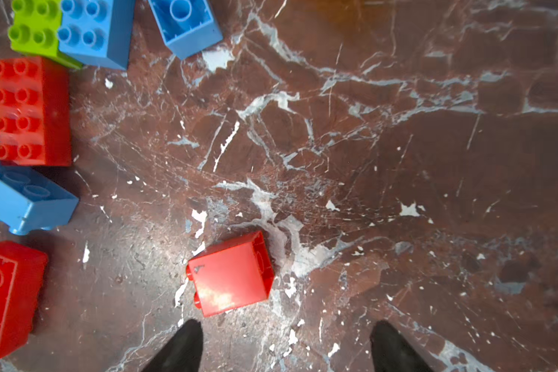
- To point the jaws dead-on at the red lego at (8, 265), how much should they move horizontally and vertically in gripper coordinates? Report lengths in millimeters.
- The alignment correction needed for the red lego at (8, 265) in the gripper frame is 182 mm left and 29 mm down.
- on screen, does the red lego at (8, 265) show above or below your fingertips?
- In the shot, the red lego at (8, 265) is above the fingertips.
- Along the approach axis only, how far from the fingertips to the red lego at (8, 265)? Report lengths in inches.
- Approximately 2.4 in.
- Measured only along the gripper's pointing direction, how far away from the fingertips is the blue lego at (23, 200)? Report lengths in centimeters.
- Something like 6.7 cm.
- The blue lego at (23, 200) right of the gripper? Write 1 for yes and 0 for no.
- 0
